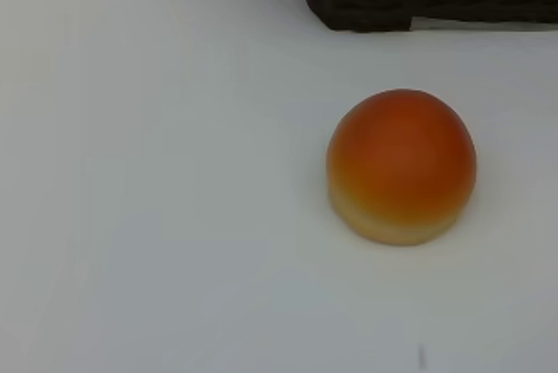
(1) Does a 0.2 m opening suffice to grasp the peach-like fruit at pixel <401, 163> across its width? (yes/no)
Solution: yes
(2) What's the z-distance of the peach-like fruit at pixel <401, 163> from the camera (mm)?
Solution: 423 mm
